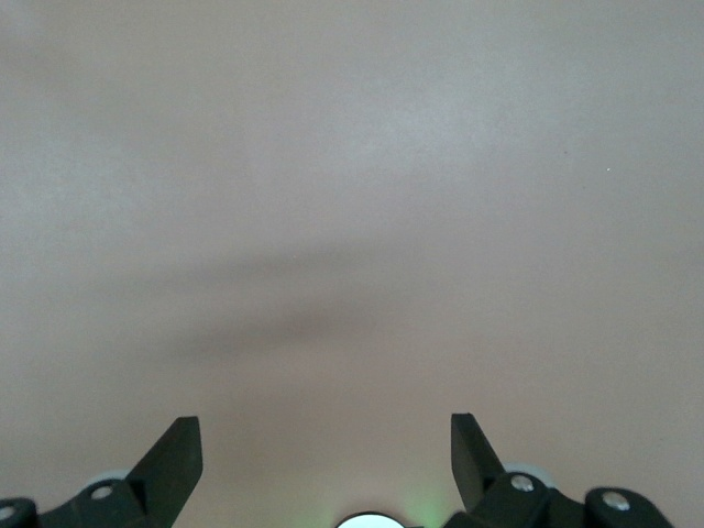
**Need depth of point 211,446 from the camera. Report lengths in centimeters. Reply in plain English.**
The camera is 70.3 cm from point 211,446.

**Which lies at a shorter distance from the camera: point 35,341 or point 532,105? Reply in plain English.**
That's point 532,105.

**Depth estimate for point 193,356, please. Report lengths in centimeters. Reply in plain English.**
Roughly 67.3 cm from the viewpoint.

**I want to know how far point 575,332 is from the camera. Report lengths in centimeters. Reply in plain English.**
It's about 64.6 cm away.

